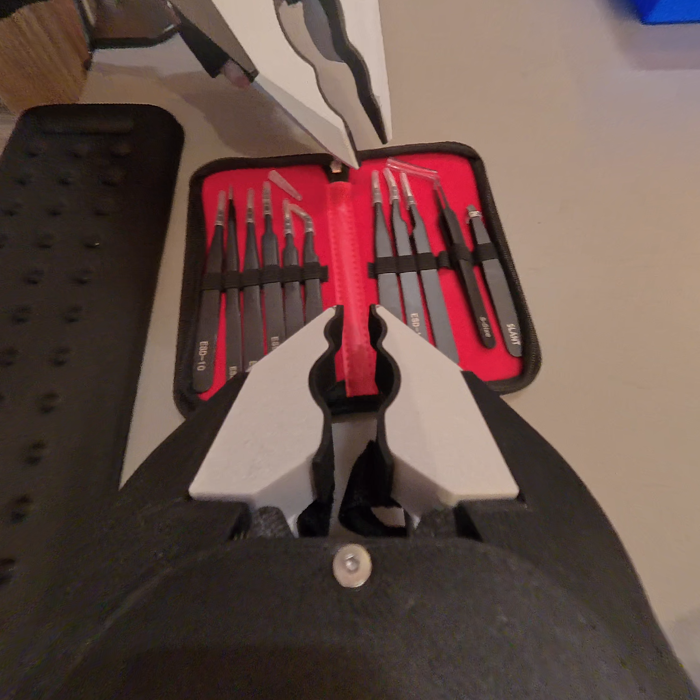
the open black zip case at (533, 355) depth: 15.8 centimetres
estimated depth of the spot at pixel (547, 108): 22.7 centimetres
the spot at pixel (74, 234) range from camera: 18.0 centimetres
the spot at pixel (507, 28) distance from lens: 25.4 centimetres
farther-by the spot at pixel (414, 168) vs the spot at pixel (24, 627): 7.4 centimetres
